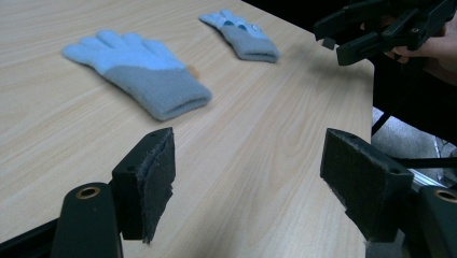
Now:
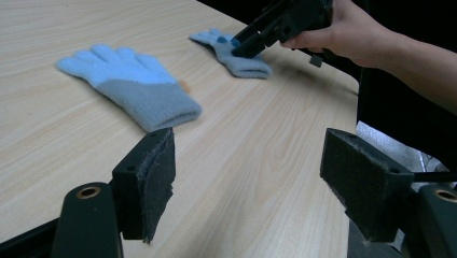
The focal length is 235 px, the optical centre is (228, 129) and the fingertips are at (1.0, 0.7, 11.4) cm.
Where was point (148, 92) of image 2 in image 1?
[156, 78]
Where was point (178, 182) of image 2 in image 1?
[189, 170]
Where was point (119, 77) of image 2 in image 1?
[125, 64]
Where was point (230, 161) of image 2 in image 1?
[242, 148]
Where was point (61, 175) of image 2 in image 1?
[72, 164]
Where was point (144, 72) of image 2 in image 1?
[152, 58]
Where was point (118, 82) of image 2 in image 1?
[125, 68]
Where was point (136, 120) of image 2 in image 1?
[145, 107]
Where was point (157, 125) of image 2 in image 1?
[167, 112]
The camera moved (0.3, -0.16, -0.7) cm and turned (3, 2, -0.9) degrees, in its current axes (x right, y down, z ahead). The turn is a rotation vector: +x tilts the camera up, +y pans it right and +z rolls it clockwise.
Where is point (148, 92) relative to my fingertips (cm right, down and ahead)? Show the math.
In image 1: (156, 78)
Lens distortion: small
With the camera's turn undone = (156, 78) rotated by (-3, -2, 0.9) degrees = (148, 89)
Shift in y = 89 − 92 = -3 px, too small to triangulate
Depth ≈ 20.0 cm
Right of the camera = (x − centre x) × depth ÷ focal length = (148 − 228) × 20.0 ÷ 235 = -6.8 cm
Down from the camera = (y − centre y) × depth ÷ focal length = (92 − 129) × 20.0 ÷ 235 = -3.1 cm
Offset = (right, down, depth) − fingertips = (-6.8, -3.1, 20.0) − (1.0, 0.7, 11.4) = (-7.8, -3.8, 8.6) cm
Between the fingers? no
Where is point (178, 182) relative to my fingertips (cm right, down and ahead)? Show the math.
In image 1: (189, 170)
Lens distortion: small
With the camera's turn undone = (189, 170) rotated by (-3, -2, 0.9) degrees = (179, 182)
Shift in x = 179 − 178 = 1 px, too small to triangulate
Depth ≈ 16.3 cm
Right of the camera = (x − centre x) × depth ÷ focal length = (178 − 228) × 16.3 ÷ 235 = -3.5 cm
Down from the camera = (y − centre y) × depth ÷ focal length = (182 − 129) × 16.3 ÷ 235 = 3.7 cm
Offset = (right, down, depth) − fingertips = (-3.5, 3.7, 16.3) − (1.0, 0.7, 11.4) = (-4.5, 3.0, 4.9) cm
Between the fingers? no
